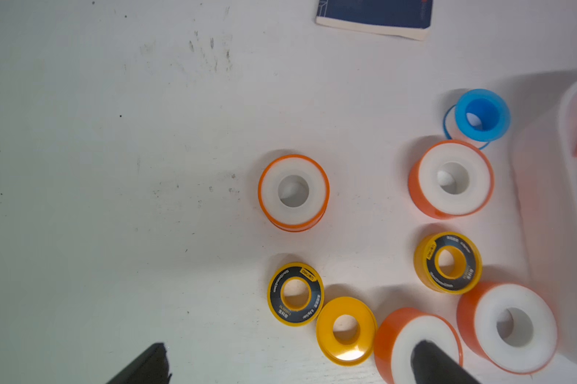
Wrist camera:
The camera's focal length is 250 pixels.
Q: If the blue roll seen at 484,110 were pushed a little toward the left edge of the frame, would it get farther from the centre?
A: No
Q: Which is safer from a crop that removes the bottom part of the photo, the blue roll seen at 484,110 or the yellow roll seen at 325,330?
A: The blue roll
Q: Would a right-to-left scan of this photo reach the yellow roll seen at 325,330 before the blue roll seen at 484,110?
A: No
